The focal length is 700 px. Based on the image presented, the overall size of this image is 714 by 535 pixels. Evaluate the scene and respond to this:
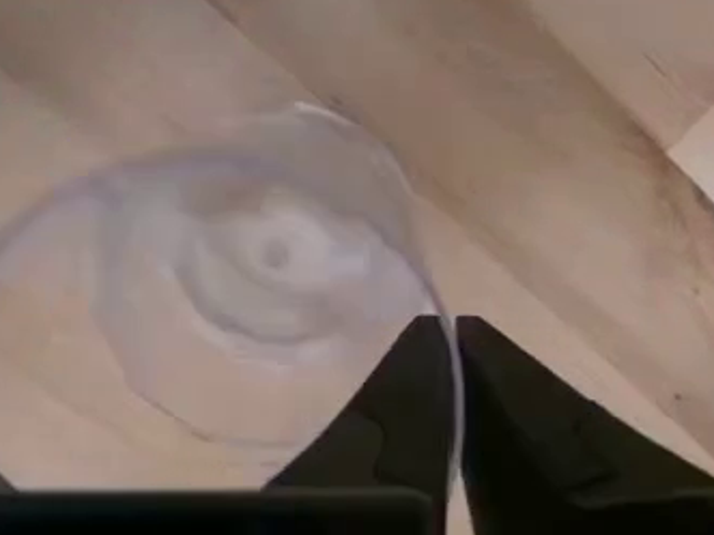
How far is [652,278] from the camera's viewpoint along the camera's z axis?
6.51 inches

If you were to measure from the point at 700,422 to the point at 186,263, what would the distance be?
135 mm

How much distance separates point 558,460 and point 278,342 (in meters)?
0.115

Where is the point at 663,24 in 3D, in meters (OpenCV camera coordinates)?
(0.067, -0.053, 0.147)

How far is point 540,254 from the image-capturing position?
0.546 ft

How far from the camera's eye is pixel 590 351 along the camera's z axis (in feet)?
0.568

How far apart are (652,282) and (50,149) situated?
149 mm

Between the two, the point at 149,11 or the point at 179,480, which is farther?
the point at 179,480

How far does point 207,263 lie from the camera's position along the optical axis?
0.552ft

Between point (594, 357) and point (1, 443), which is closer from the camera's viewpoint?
point (594, 357)

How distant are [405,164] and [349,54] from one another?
0.028m

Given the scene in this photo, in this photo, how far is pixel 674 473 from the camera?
0.062 m

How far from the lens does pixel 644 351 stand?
0.564 ft

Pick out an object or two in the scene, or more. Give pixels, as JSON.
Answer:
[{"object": "clear cup", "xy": [194, 306]}]

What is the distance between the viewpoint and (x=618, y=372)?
6.86 inches

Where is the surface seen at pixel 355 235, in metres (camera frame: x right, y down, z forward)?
(0.000, -0.008, 0.163)

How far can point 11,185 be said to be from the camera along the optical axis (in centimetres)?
17.5

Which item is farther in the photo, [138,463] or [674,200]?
[138,463]
